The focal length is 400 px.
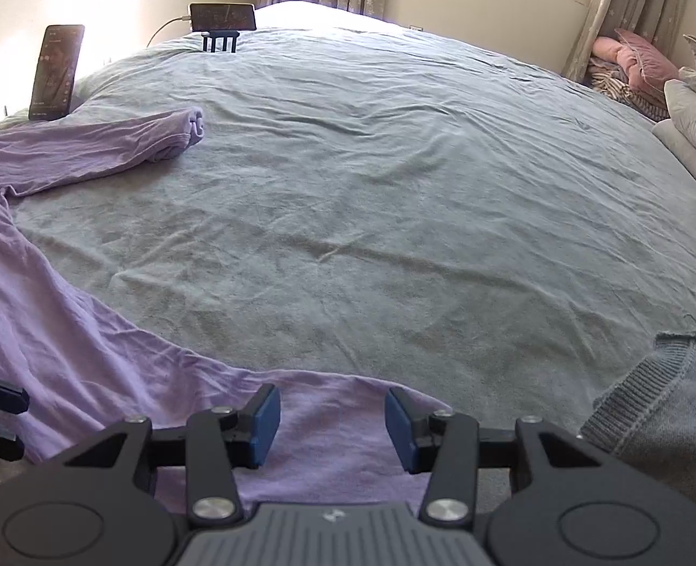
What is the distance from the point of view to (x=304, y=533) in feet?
0.159

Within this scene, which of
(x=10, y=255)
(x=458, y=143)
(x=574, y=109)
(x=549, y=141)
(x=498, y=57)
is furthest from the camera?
(x=498, y=57)

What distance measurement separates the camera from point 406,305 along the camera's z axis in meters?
0.277

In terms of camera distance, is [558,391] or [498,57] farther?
[498,57]

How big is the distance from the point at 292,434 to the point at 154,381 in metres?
0.085

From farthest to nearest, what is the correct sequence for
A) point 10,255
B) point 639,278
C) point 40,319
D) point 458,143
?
point 458,143 > point 639,278 > point 10,255 > point 40,319

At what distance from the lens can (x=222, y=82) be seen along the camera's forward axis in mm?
574

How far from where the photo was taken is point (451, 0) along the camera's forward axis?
1940 millimetres

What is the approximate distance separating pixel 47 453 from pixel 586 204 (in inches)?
23.70

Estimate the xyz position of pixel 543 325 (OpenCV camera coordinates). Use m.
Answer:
(0.152, 0.031, 0.283)

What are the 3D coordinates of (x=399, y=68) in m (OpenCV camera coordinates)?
(0.117, -0.472, 0.783)

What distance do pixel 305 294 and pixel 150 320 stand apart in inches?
4.21

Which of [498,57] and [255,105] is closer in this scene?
[255,105]

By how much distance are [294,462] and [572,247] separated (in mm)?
351

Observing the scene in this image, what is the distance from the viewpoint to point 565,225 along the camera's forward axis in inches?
15.95

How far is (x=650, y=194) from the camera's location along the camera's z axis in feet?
1.861

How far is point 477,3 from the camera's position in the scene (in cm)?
190.5

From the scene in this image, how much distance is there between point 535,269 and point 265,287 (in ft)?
0.771

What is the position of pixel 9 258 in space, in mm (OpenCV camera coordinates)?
(-285, -24, 246)

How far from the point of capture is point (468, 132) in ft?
1.787

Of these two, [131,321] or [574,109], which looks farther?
[574,109]

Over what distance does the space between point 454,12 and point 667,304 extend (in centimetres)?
237.8

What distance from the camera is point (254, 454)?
0.306 feet
